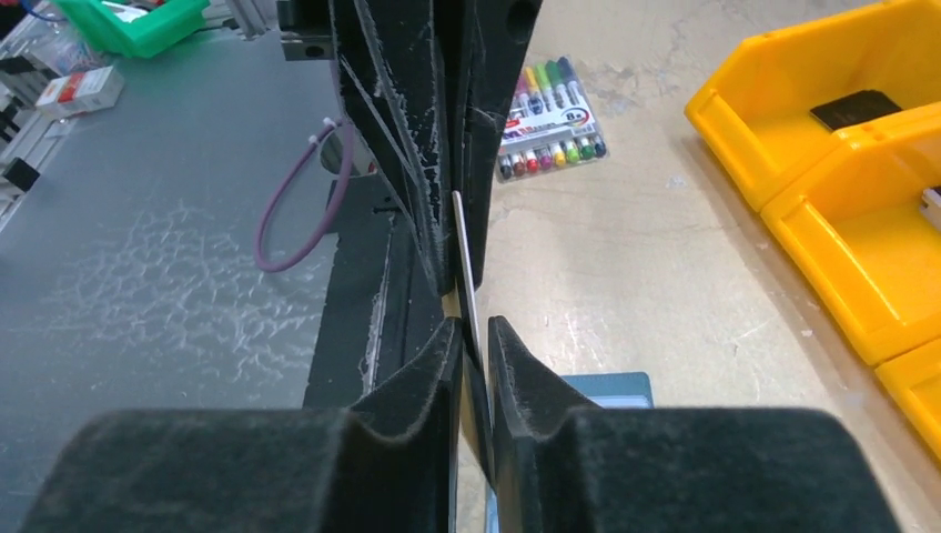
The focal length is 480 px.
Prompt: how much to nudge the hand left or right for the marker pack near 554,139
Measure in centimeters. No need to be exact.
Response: right by 7 centimeters

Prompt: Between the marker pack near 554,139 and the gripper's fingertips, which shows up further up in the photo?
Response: the marker pack near 554,139

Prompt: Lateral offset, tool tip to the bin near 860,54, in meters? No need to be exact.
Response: right by 0.30 meters

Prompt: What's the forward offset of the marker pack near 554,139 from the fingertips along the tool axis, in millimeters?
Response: 281 millimeters

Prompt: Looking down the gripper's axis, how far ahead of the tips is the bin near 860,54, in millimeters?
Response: 291 millimeters

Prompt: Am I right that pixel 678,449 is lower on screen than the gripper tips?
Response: yes

